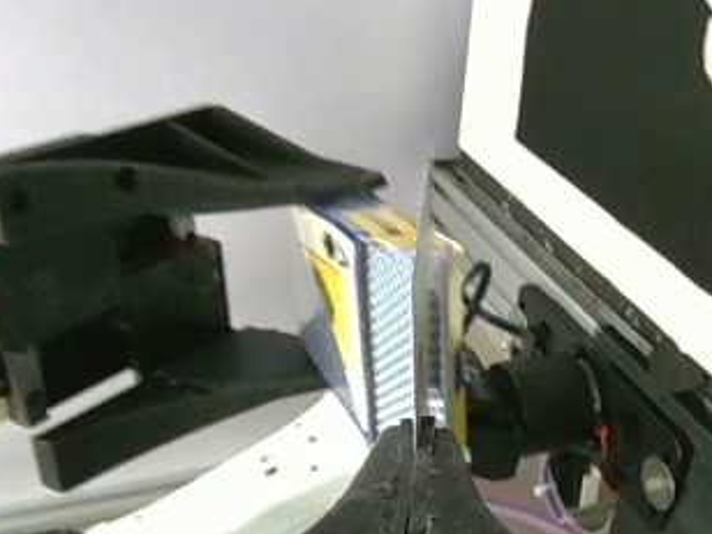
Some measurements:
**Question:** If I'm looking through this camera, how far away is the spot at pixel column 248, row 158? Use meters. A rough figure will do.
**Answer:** 0.33 metres

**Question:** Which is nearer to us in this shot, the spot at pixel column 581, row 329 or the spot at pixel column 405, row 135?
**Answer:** The spot at pixel column 581, row 329

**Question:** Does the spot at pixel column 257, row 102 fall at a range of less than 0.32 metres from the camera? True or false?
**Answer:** False

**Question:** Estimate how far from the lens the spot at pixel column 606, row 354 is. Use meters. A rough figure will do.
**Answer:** 0.56 metres

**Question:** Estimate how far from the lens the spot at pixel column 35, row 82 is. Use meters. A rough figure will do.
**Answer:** 0.67 metres

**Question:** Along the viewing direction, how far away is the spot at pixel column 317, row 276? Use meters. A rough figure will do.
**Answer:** 0.31 metres

